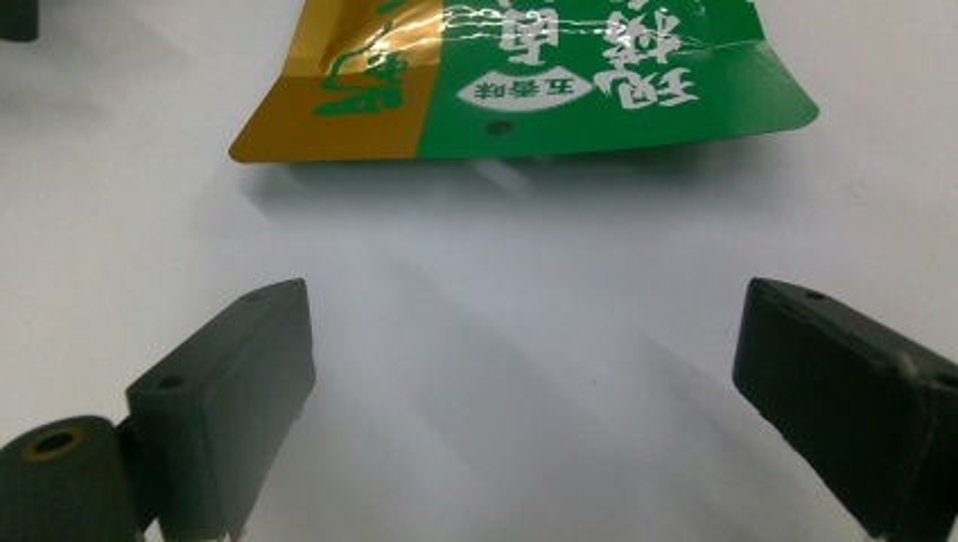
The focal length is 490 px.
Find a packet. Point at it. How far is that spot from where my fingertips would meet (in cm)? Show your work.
Where the fingertips would meet: pixel (517, 299), depth ~ 11.2 cm
Packet: pixel (421, 77), depth ~ 16.2 cm
Forward = object depth - fingertip depth = 16.2 - 11.2 = 5.0 cm
Right of the fingertips ~ -2.8 cm
Down from the fingertips ~ -7.0 cm
Total distance = sqrt(forward**2 + right**2 + down**2) = sqrt(5.0**2 + (-2.8)**2 + (-7.0)**2) = 9.0 cm
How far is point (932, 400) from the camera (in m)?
0.06
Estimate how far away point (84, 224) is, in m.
0.16
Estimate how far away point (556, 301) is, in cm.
13.0
